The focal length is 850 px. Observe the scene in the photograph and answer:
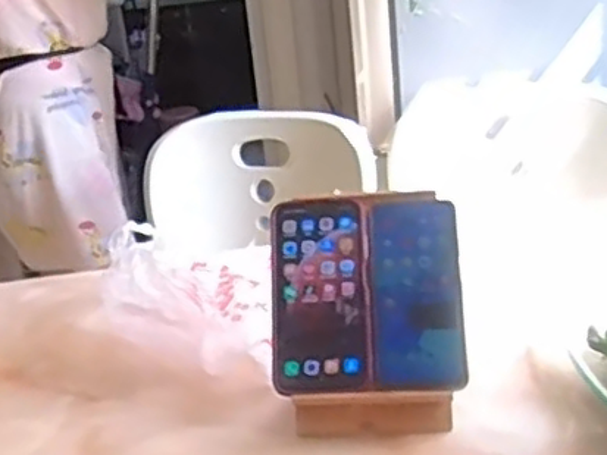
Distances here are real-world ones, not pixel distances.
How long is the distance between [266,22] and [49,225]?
2.626ft

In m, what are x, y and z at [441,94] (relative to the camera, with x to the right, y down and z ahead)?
(0.240, -0.231, 1.473)

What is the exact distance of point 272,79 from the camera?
6.973 ft

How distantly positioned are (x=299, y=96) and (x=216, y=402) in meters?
1.415

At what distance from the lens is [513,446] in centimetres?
65.0

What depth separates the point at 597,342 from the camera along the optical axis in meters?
0.682

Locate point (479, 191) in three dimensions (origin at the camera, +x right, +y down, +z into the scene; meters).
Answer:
(0.309, -0.063, 1.481)

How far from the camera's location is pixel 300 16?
203.3 cm

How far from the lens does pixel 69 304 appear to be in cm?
98.6

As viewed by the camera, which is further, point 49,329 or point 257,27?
point 257,27

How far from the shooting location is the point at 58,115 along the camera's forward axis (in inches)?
62.82

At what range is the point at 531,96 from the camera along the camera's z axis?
4.912 ft

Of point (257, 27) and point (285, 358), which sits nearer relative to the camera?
point (285, 358)

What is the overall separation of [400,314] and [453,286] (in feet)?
0.162

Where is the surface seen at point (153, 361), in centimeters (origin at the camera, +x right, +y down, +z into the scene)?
(-14.3, 12.8, 81.8)

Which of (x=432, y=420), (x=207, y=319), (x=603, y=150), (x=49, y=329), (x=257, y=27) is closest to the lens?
(x=432, y=420)

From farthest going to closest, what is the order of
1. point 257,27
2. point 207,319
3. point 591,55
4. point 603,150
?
point 257,27 → point 591,55 → point 603,150 → point 207,319

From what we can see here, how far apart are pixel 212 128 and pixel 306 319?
797mm

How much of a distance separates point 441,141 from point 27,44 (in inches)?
30.16

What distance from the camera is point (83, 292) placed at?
1.005 metres

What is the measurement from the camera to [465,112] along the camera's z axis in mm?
1487

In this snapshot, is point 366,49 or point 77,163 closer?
point 366,49

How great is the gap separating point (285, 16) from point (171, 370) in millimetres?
1441
